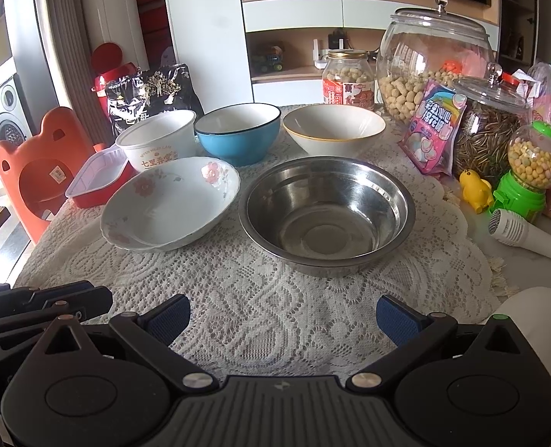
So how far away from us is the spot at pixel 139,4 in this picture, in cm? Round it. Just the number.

130

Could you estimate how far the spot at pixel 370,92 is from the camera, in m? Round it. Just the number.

0.56

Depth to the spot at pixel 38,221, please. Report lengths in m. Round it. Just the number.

0.63

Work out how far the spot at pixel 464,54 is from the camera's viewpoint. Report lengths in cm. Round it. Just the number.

38

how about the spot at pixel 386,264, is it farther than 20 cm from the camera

Yes

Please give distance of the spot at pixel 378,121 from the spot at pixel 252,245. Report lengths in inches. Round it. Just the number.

11

